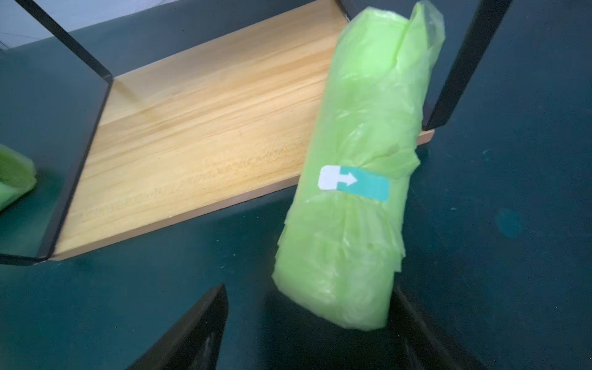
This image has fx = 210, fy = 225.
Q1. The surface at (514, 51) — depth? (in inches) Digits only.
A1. 6.4

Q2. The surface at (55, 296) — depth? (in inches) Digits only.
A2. 5.9

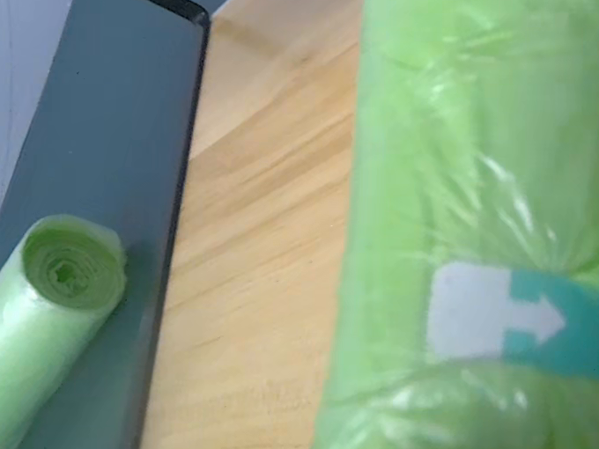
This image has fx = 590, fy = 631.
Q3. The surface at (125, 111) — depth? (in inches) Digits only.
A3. 16.0

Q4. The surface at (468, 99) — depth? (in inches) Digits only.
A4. 2.9

